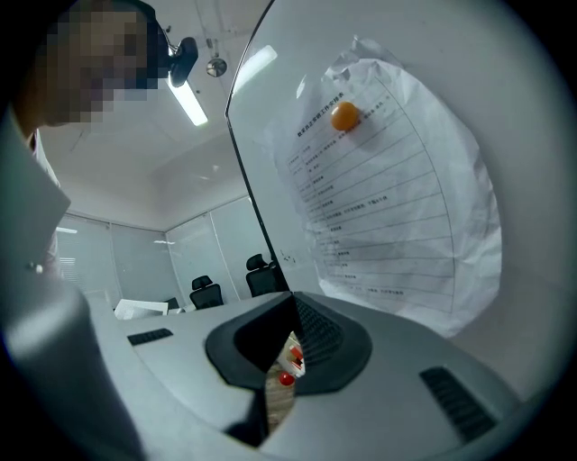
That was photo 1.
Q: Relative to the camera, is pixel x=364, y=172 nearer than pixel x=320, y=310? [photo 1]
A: no
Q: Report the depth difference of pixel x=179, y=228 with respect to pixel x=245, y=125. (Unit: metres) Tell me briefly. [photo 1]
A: 1.997 metres more distance.
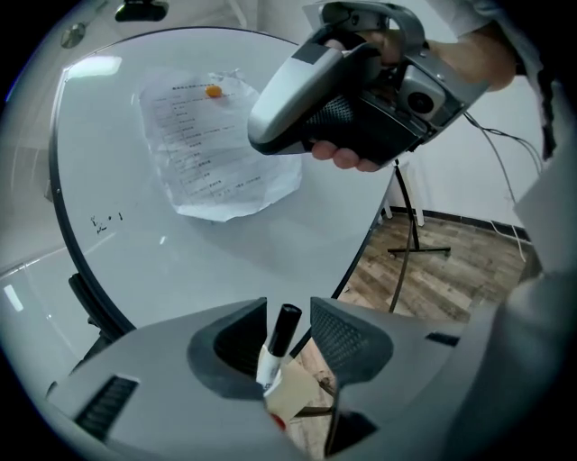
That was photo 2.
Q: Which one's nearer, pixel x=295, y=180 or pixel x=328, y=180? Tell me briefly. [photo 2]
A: That's pixel x=295, y=180.
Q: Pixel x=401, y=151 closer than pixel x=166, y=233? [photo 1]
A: yes
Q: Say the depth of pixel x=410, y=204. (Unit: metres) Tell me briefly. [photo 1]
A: 0.090 metres.
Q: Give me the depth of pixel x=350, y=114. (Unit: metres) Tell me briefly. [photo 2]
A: The camera is 0.069 metres from pixel x=350, y=114.
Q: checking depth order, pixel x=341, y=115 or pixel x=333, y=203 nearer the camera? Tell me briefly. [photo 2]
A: I'd say pixel x=341, y=115.
